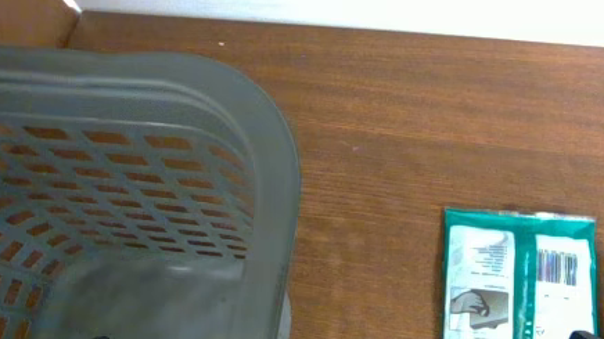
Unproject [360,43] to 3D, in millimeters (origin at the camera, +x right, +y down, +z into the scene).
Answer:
(74, -155, 564)

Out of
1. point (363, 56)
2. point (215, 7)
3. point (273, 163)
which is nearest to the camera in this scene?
point (273, 163)

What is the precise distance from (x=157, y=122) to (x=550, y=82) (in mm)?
458

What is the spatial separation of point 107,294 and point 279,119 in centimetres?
33.3

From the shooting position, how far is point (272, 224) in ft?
0.537

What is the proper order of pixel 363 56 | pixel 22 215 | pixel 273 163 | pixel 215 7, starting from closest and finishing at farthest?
pixel 273 163 → pixel 22 215 → pixel 363 56 → pixel 215 7

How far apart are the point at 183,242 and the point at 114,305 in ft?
0.329

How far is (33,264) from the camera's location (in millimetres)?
413

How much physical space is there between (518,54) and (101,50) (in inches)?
20.66

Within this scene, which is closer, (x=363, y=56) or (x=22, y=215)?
(x=22, y=215)

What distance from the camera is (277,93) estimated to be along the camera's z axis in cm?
54.8

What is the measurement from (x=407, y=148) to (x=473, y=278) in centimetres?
16.0

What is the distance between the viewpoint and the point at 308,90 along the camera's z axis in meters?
0.544

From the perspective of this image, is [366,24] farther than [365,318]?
Yes

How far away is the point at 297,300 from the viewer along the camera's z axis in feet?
1.430

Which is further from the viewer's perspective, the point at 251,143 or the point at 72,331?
the point at 72,331

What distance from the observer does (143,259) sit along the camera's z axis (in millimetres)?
443

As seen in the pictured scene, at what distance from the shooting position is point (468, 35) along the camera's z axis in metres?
0.547

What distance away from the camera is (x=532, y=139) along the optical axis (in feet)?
1.558

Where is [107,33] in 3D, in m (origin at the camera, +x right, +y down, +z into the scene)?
(-0.254, -0.177, 0.629)

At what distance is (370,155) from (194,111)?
31.2 cm

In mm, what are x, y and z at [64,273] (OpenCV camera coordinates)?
(-223, 99, 439)

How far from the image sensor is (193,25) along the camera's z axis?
614 millimetres
